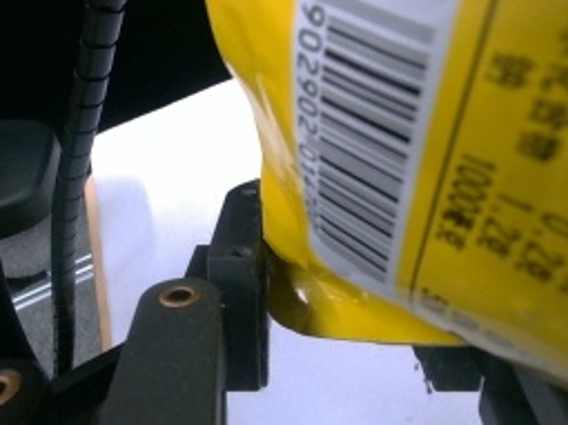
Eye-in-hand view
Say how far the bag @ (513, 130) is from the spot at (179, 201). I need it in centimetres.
26.1 cm
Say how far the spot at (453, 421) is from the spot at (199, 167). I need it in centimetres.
20.2 cm
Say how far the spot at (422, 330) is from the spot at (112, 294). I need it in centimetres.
21.0 cm
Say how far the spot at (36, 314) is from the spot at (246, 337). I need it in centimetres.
124.3 cm
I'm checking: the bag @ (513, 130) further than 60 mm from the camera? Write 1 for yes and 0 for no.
0
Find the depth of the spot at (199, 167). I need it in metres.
0.305 m
